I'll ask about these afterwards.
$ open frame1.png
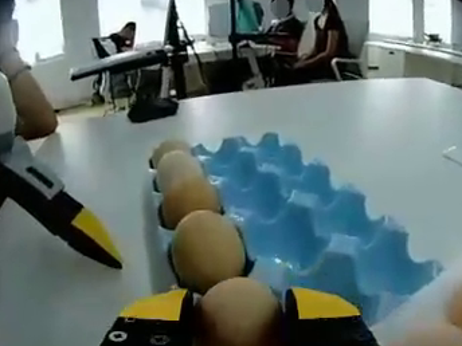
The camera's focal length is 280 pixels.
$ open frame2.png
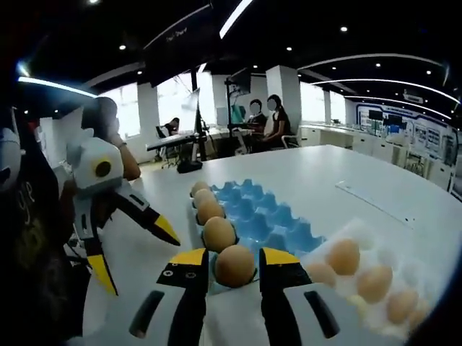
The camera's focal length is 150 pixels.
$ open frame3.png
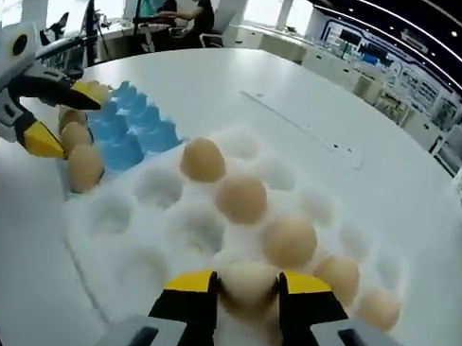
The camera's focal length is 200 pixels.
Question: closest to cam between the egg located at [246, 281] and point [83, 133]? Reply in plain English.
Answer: Closer: the egg located at [246, 281]

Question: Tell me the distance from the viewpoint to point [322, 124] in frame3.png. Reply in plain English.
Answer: Close to 0.387 m.

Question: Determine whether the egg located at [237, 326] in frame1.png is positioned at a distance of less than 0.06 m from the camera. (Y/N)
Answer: N.

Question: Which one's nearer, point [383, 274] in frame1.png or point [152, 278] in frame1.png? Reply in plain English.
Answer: The closer one is point [383, 274] in frame1.png.

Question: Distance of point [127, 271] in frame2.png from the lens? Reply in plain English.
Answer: 0.147 m, roughly.

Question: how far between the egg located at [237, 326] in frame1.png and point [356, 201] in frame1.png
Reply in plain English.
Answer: Approximately 0.137 m.

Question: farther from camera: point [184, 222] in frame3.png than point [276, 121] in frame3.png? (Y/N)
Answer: N.

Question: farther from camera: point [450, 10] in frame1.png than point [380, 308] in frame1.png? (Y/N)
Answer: Y.

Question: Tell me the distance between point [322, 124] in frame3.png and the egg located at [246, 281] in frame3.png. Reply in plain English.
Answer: They're about 0.383 m apart.

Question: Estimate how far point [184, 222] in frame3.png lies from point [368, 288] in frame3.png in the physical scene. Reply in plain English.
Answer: I get 0.163 m.

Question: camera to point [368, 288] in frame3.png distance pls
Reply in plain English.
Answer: Depth: 0.116 m.

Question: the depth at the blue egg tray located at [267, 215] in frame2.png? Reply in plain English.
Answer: 0.212 m.

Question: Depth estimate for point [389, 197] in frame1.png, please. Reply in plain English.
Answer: Somewhere near 0.243 m.

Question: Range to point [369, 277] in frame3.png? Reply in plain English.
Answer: 0.125 m.

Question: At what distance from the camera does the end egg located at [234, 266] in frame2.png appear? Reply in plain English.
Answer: Its depth is about 0.124 m.

